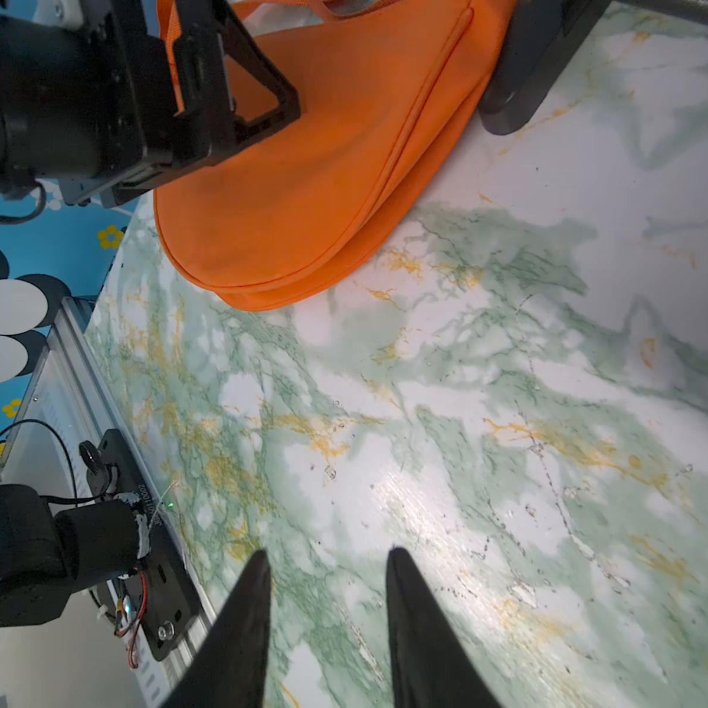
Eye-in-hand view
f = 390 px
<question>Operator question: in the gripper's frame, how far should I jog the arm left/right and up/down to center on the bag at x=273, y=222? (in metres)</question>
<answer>left 0.029 m / up 0.043 m</answer>
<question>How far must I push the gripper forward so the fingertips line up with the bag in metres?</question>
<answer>0.185 m</answer>
